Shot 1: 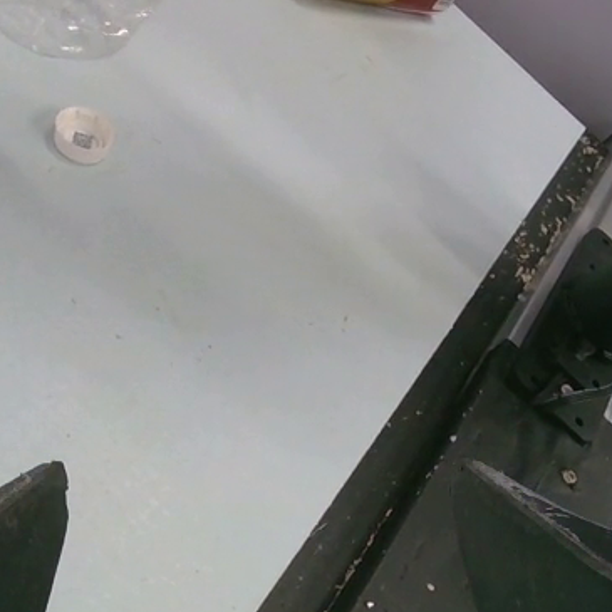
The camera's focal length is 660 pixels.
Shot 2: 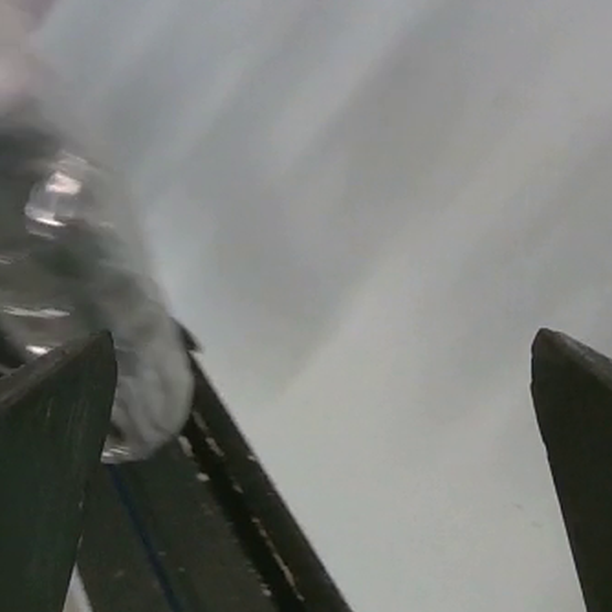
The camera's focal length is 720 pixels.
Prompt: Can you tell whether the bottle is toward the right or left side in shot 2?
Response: left

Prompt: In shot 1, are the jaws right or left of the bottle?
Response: right

